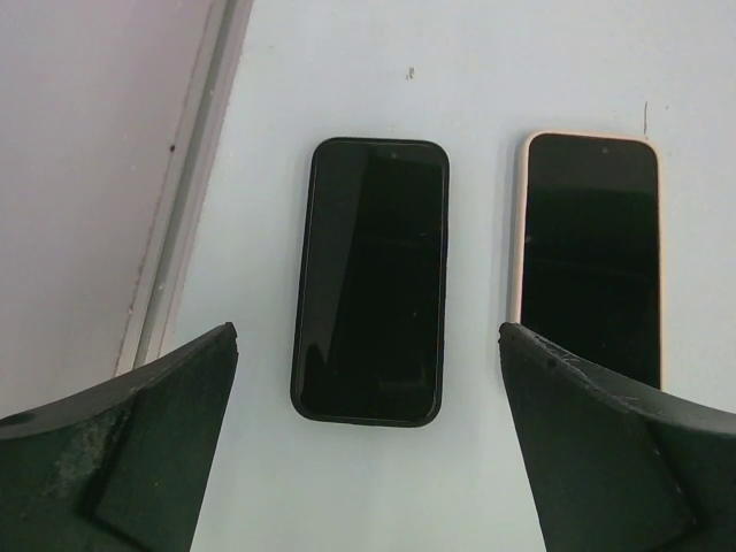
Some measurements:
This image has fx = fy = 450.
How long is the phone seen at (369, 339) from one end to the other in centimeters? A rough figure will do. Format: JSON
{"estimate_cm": 15}

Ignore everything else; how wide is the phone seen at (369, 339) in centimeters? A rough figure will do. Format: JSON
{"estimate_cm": 7}

